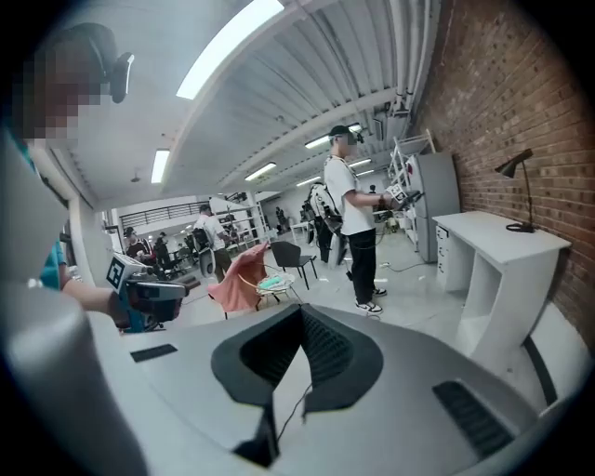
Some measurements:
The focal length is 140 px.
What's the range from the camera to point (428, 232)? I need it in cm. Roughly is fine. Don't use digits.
one hundred fifty-three centimetres
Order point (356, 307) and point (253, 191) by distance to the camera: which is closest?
point (356, 307)
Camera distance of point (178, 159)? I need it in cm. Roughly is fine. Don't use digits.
two hundred fourteen centimetres
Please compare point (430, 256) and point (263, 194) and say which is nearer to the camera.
point (430, 256)
